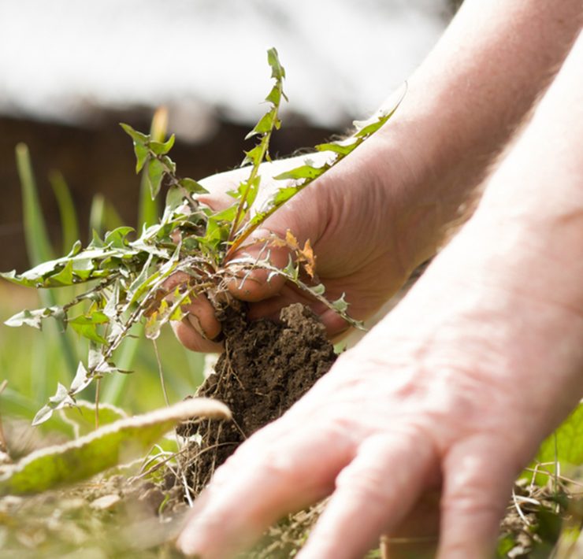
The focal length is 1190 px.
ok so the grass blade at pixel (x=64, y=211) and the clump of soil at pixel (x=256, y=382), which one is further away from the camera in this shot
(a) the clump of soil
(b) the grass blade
b
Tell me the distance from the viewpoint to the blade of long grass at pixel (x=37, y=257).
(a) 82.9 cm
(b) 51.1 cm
a
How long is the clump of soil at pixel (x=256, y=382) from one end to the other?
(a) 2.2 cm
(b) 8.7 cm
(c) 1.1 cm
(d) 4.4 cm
b
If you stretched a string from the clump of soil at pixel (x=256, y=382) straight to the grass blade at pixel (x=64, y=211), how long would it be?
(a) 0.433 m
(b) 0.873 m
a
